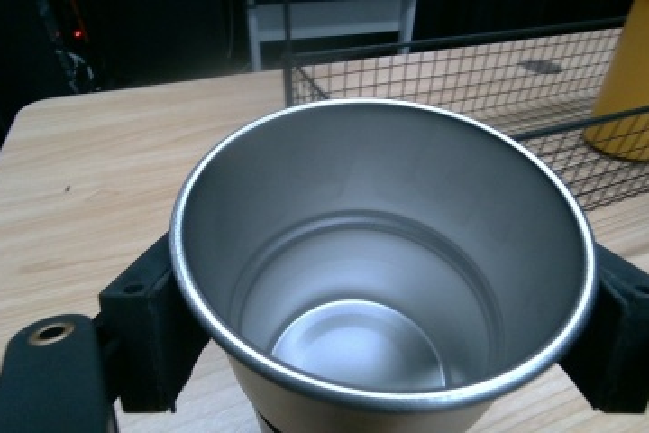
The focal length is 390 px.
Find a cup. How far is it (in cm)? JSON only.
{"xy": [379, 262], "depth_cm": 11.8}
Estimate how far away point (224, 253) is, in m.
0.085
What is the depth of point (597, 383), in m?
0.068
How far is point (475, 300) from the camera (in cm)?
9.6
